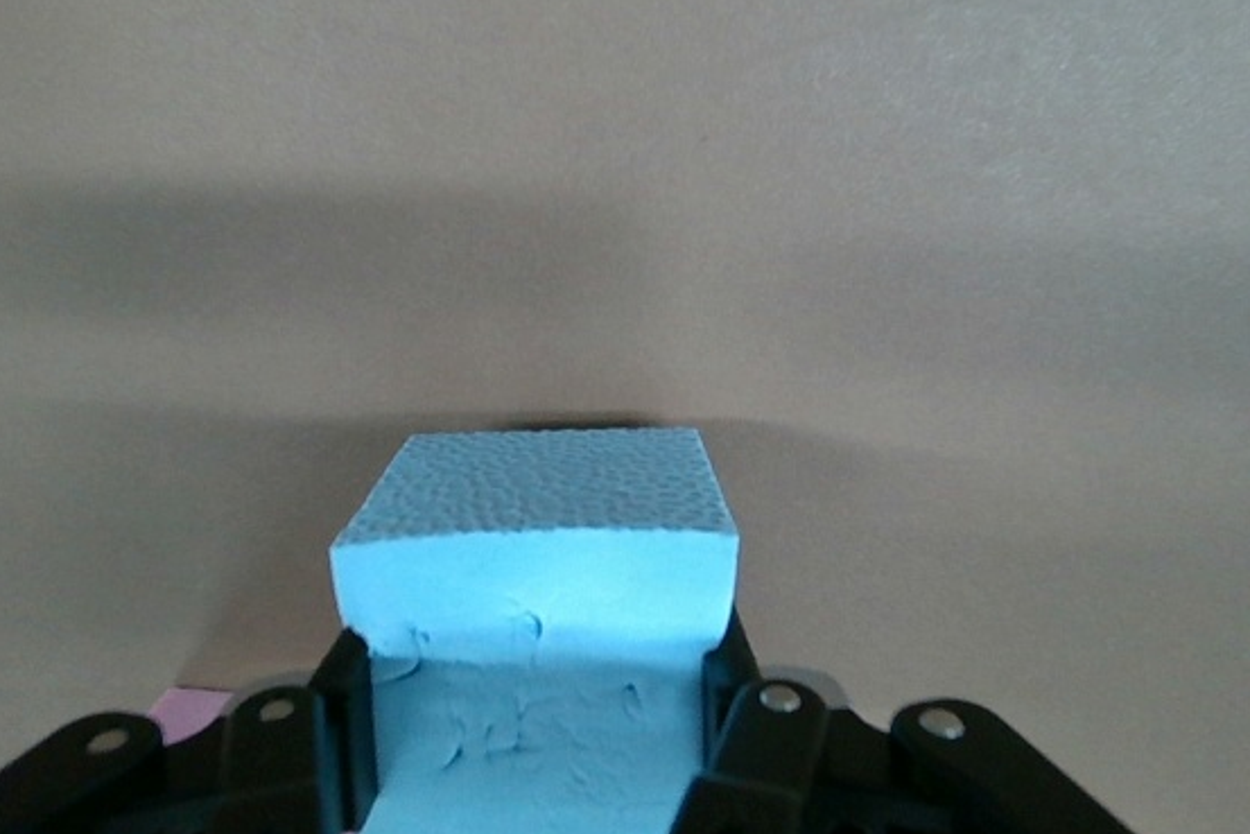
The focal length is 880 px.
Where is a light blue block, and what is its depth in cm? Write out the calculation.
Position in the image: (539, 581)
Edges: (362, 635), (722, 635)
Size in pixels = 722 − 362 = 360 px
Real size ≈ 5.4 cm
Depth = focal length × real size / size in pixels = 880 × 5.4 / 360 = 13.2 cm
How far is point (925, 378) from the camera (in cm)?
19.9
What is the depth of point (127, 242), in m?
0.205
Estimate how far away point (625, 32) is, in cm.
19.0
